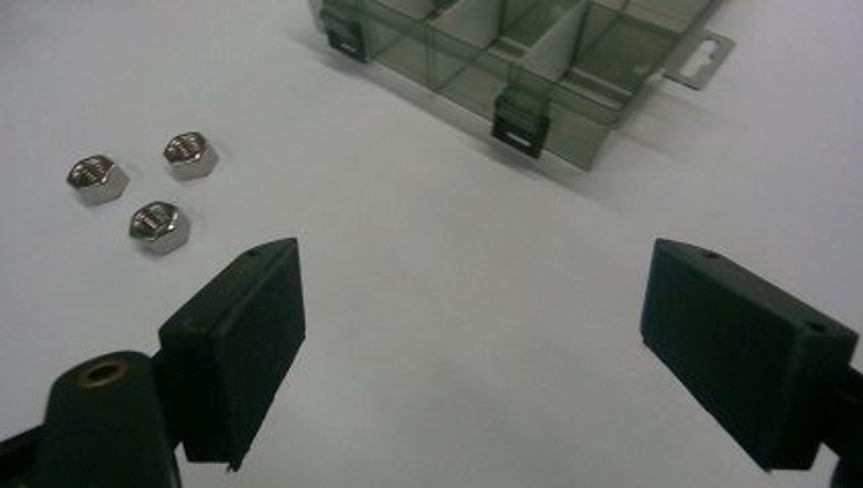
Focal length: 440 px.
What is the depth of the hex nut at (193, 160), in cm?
22.0
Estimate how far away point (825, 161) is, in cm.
21.2
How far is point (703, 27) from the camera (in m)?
0.20
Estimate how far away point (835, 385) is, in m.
0.07
